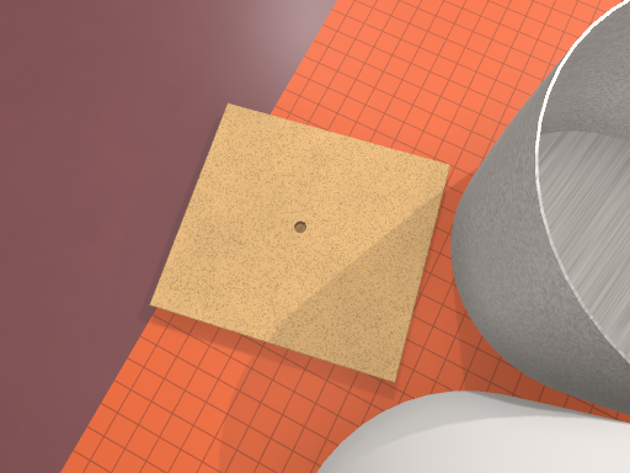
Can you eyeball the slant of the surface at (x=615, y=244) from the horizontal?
Around 0°.
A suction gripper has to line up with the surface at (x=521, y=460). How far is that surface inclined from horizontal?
Around 90°.
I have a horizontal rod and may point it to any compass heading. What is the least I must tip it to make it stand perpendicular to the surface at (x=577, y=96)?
Around 3°.
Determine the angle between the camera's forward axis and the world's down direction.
Around 13°.
